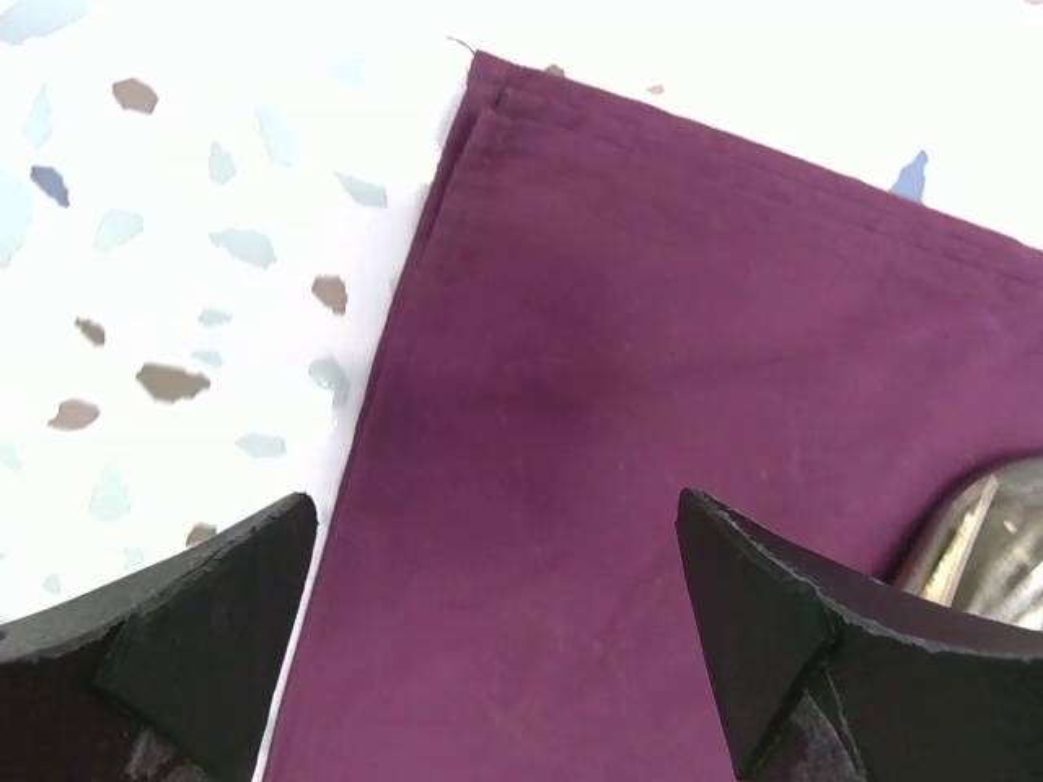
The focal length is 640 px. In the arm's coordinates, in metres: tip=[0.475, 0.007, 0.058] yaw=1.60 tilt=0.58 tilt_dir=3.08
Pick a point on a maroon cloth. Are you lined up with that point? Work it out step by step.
Maroon cloth: at (649, 305)
Spot straight below the gripper: (493, 443)
Gap right in the image ≈ 0.044 m
Gap up in the image ≈ 0.041 m
Image right, in the arm's axes = (cos(yaw), sin(yaw)) = (cos(1.60), sin(1.60)) = (-0.029, 1.000)
Image up, in the arm's axes = (-sin(yaw), cos(yaw)) = (-1.000, -0.029)
Move = gap right × image right + gap up × image up = 0.044 × (-0.029, 1.000) + 0.041 × (-1.000, -0.029) = (-0.042, 0.043) m
New position = tip + move = (0.475, 0.007) + (-0.042, 0.043) = (0.433, 0.050) m
Length of the move = √((-0.042)² + 0.043²) = 0.060 m
Lined up (within 0.02 m)? 0.060 ≥ 0.02, so no
